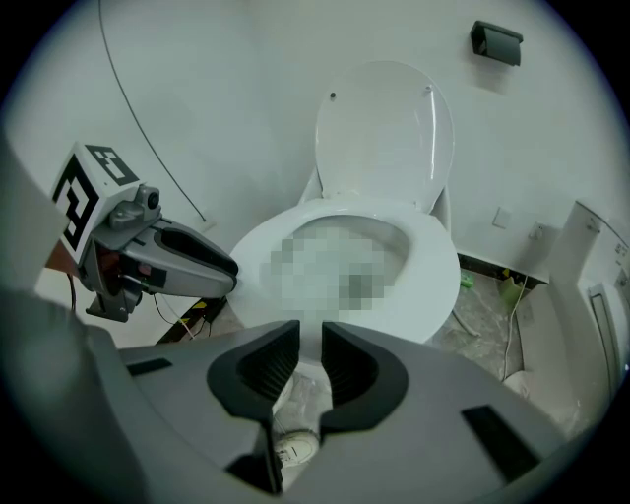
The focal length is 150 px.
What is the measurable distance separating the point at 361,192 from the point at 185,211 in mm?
716

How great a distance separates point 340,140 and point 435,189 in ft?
0.95

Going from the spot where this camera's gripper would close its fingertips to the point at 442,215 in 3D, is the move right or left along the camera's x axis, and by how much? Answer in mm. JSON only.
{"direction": "right", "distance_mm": 318}

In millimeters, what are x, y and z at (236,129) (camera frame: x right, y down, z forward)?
(-398, -617, 596)

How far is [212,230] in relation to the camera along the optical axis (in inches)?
25.99

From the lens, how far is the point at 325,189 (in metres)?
0.45

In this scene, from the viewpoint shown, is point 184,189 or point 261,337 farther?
point 184,189

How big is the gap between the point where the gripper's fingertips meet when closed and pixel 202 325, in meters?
0.79

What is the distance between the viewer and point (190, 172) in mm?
498

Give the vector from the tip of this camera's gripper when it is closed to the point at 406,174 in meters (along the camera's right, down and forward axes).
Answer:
(0.247, -0.244, 0.219)

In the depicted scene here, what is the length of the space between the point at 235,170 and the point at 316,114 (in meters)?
0.50

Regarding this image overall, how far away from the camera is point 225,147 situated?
1.934 ft

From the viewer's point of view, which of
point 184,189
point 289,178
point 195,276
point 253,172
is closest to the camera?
point 195,276

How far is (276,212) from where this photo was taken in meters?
0.99

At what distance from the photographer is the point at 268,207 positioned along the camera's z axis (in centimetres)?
92.6

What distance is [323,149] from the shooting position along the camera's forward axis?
399 millimetres

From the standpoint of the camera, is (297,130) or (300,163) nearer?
(297,130)

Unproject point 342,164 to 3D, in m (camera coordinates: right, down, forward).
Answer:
(0.084, -0.247, 0.401)

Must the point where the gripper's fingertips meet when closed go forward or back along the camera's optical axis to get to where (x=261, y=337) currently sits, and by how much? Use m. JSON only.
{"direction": "back", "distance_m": 0.030}

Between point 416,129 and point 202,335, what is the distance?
109.2 cm

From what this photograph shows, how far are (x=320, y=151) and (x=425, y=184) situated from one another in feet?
1.02

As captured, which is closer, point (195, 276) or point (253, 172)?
point (195, 276)

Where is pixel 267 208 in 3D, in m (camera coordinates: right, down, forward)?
(-0.300, -0.261, 0.920)

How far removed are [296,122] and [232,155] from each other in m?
0.38

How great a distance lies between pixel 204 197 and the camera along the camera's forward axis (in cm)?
58.6

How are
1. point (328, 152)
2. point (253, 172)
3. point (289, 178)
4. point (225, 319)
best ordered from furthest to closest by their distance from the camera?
point (289, 178) → point (253, 172) → point (225, 319) → point (328, 152)

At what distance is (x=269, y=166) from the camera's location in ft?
2.75
